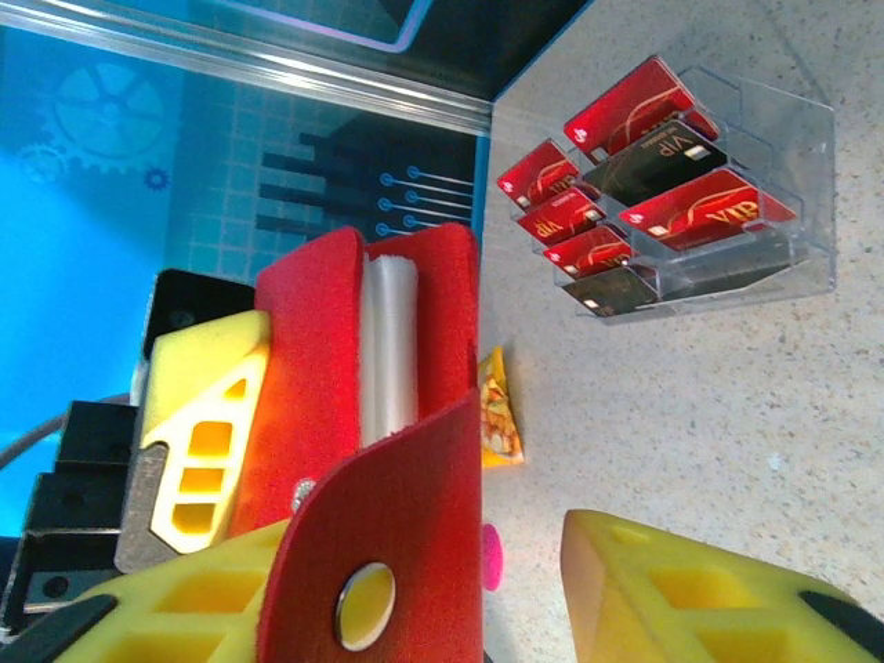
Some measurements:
How far must I translate sideways so my jaws align with the credit cards at (649, 171) (cm)?
Right by 11.8 centimetres.
In the direction the gripper is pointing, how far off is the credit cards at (649, 171) (cm)?
About 25.9 centimetres.
